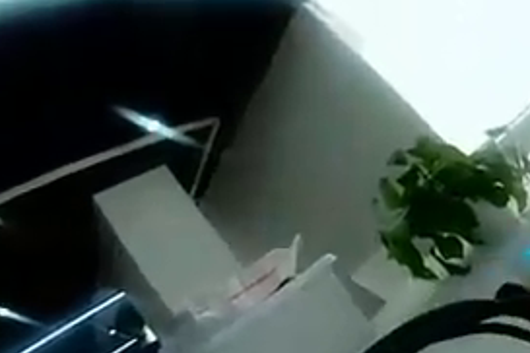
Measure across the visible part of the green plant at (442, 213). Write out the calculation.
Physical size ≈ 31.7 cm
Opposite edges: (412, 274), (472, 154)
Apparent size = √((472 − 412)² + (274 − 154)²) = 134 px
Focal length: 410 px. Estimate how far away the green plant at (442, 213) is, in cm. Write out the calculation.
Distance from the camera = focal length × physical size ÷ apparent size = 410 × 31.7 ÷ 134 = 97.0 cm
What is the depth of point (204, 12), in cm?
248.2
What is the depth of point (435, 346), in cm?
62.9
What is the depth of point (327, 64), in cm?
283.8
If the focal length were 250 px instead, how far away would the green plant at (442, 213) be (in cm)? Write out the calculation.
Distance from the camera = focal length × physical size ÷ apparent size = 250 × 31.7 ÷ 134 = 59.1 cm
